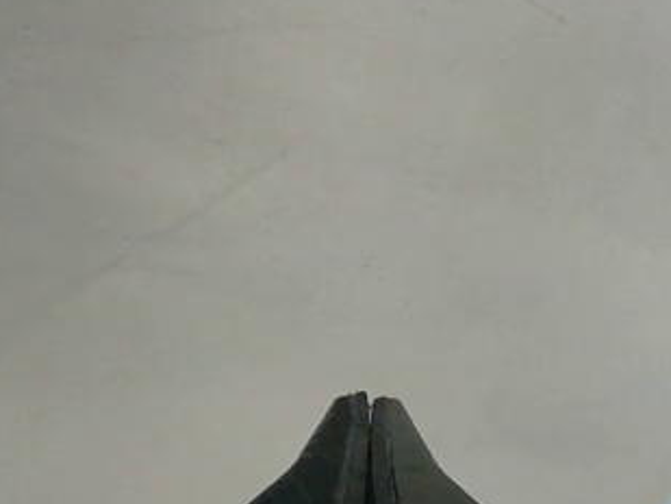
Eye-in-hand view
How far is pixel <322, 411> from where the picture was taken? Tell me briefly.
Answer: The camera sees pixel <322, 411> at a depth of 28.2 centimeters.
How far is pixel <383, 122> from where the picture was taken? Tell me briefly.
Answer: The camera sees pixel <383, 122> at a depth of 24.5 centimeters.
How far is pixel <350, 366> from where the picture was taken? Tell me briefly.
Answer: The camera sees pixel <350, 366> at a depth of 27.6 centimeters.
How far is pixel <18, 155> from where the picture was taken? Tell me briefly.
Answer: The camera sees pixel <18, 155> at a depth of 23.0 centimeters.
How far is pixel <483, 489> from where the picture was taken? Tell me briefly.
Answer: The camera sees pixel <483, 489> at a depth of 30.9 centimeters.
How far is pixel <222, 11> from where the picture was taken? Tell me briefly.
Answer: The camera sees pixel <222, 11> at a depth of 22.4 centimeters.
